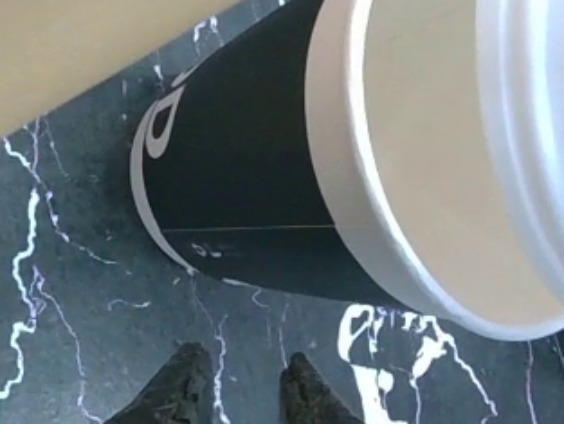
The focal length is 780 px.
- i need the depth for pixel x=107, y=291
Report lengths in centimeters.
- 21.5 cm
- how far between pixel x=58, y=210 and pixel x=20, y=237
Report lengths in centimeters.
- 1.3 cm
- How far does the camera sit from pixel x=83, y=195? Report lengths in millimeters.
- 214 mm
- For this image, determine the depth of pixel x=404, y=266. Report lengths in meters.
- 0.132 m
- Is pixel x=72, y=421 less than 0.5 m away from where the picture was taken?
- yes
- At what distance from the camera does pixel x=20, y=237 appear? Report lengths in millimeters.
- 202 mm
